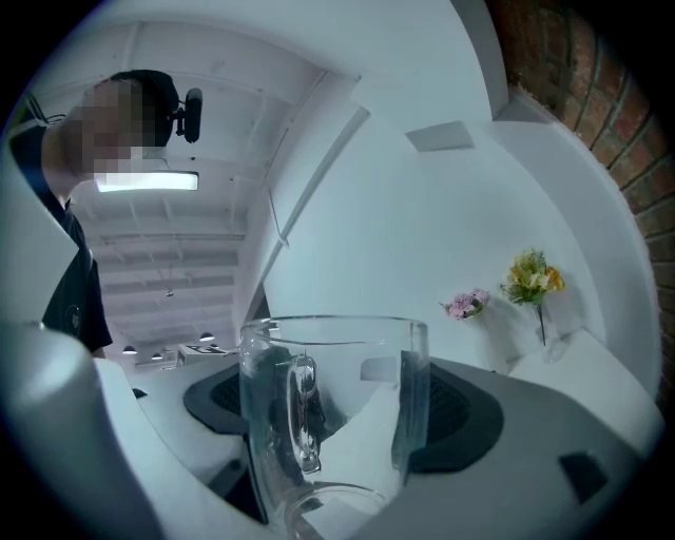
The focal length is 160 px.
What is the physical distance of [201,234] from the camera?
2228 mm

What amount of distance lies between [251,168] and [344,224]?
1765 mm

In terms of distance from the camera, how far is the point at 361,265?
32.57 inches

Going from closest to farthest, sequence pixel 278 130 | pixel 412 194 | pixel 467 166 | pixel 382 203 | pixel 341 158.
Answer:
pixel 467 166 → pixel 412 194 → pixel 382 203 → pixel 341 158 → pixel 278 130

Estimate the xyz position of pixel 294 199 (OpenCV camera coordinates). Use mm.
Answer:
(-358, -596, 1234)

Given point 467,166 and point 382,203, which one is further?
point 382,203

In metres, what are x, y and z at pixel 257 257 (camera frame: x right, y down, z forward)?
(-1.116, -0.190, 2.082)

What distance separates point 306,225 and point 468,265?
109.3cm

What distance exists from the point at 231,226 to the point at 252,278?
0.984 meters

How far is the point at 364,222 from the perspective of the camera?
79.8cm

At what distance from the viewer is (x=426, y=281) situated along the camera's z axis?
57.8cm

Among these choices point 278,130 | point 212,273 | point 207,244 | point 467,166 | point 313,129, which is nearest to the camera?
point 467,166

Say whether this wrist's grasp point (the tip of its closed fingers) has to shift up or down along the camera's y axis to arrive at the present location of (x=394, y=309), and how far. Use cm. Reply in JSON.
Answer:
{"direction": "down", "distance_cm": 11.9}

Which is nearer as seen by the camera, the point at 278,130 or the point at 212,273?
the point at 278,130

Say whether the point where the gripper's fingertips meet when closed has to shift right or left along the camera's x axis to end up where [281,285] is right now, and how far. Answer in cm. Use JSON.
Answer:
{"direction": "left", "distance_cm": 60.0}

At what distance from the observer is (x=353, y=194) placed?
843 mm

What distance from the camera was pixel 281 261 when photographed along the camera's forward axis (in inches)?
63.64

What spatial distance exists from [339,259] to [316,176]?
25.08 inches

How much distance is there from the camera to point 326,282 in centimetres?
105.5

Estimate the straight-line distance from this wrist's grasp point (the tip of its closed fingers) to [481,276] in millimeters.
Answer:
579

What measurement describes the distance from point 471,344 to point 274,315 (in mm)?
1931

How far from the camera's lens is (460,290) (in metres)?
0.481

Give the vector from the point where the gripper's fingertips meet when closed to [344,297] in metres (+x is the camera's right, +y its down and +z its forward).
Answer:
(0.045, 0.103, 0.824)

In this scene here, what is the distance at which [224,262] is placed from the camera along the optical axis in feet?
10.949

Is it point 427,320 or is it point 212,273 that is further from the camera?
point 212,273

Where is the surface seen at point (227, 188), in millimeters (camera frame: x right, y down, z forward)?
(-1622, -1223, 1906)

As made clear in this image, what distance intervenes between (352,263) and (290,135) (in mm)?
1510
